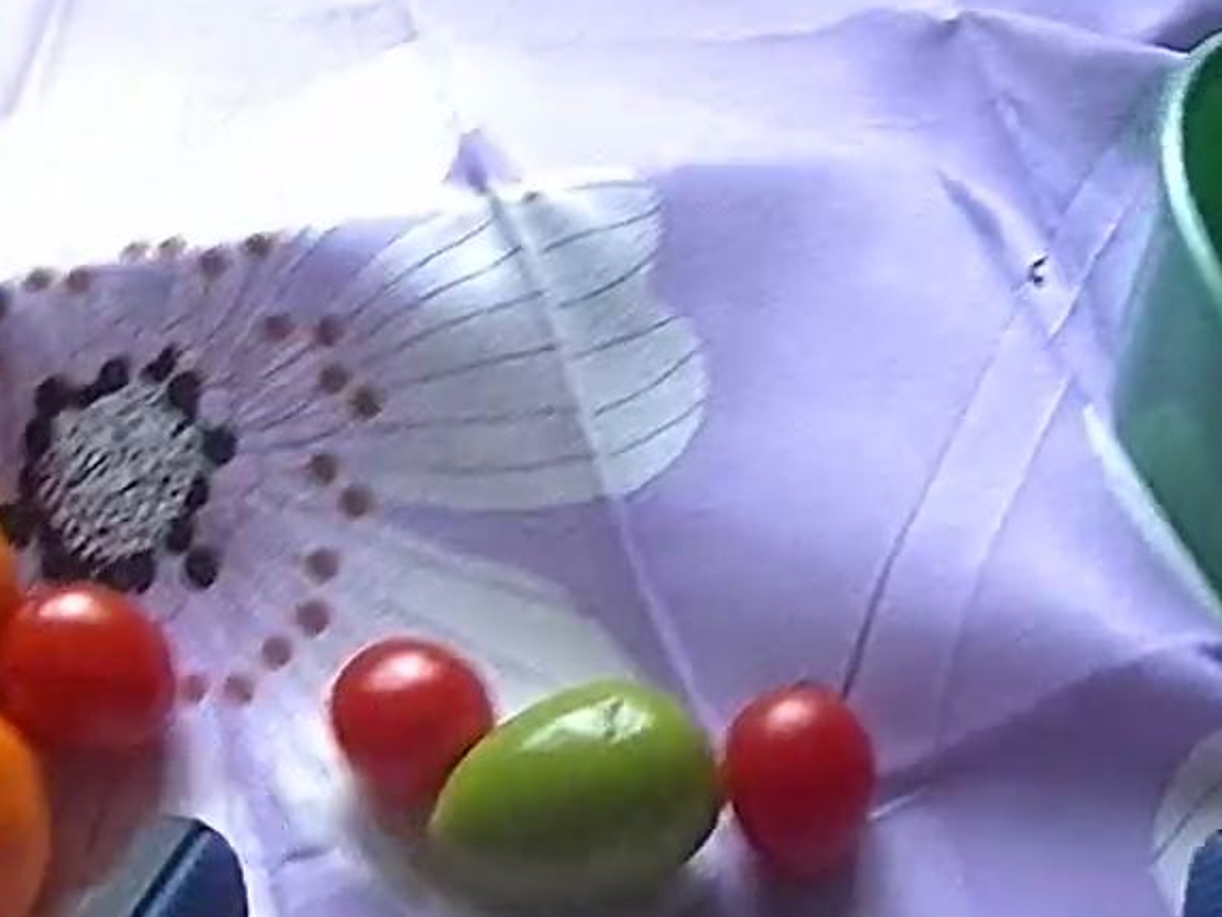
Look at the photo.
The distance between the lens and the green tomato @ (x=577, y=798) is 189 millimetres.
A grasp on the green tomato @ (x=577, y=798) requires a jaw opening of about 45 millimetres.
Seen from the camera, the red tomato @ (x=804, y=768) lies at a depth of 203 millimetres.
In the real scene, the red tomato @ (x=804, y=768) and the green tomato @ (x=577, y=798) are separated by 37 millimetres, point to point.
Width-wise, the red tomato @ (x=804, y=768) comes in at 23 millimetres.
